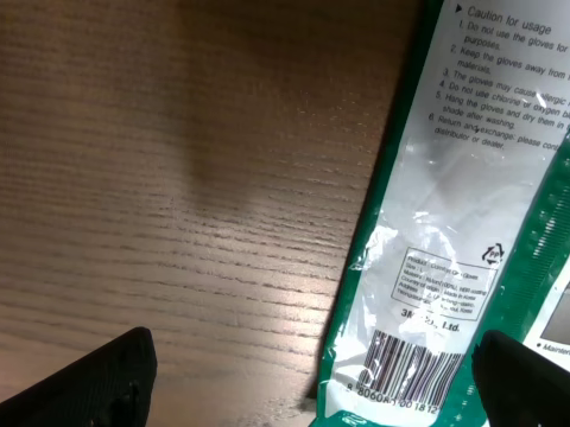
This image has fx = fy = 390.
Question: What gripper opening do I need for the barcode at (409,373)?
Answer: Approximately 3.5 cm.

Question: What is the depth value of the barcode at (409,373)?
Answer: It's 15.2 cm away.

